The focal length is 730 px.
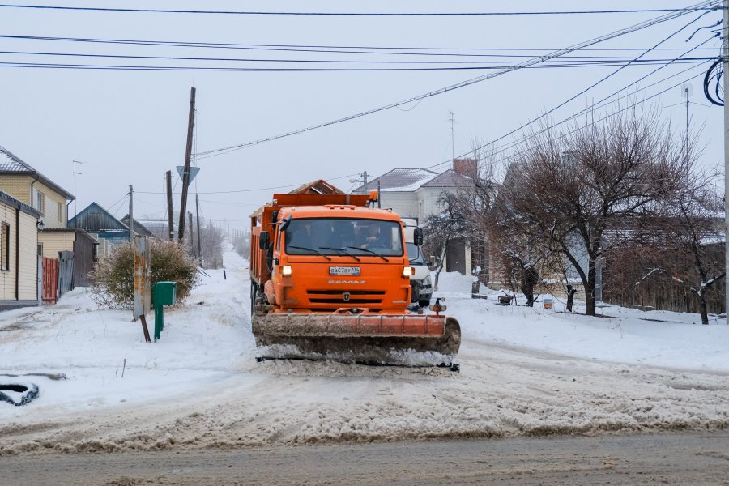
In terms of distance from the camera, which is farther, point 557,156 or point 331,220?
point 557,156

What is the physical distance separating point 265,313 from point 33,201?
105 feet

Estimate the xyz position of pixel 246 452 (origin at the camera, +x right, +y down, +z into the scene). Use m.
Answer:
(-0.99, 1.76, 6.13)

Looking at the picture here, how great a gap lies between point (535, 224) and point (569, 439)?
13582mm

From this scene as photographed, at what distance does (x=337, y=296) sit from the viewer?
11.3m

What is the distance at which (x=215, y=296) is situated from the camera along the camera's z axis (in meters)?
27.6

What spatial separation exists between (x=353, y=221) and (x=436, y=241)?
31508 millimetres

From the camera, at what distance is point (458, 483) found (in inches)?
206

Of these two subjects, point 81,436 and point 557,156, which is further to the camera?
point 557,156

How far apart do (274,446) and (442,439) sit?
151 cm

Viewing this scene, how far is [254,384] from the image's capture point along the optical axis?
30.5ft

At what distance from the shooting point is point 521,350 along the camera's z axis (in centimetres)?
1432

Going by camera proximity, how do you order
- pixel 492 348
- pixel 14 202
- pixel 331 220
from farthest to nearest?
pixel 14 202 > pixel 492 348 > pixel 331 220

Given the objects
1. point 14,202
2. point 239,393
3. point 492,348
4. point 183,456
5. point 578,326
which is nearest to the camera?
point 183,456

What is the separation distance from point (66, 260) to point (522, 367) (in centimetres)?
3025

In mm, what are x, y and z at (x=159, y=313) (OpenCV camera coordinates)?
(-3736, 1295, 13352)

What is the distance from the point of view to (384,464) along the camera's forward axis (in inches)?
225

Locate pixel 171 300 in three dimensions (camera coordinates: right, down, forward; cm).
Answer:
(-348, 103, 1316)

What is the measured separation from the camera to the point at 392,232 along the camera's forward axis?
12.2 metres

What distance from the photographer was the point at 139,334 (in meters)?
13.5

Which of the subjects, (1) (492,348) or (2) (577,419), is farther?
(1) (492,348)

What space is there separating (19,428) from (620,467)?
5252 mm

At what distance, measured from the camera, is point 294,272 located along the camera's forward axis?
11305 mm
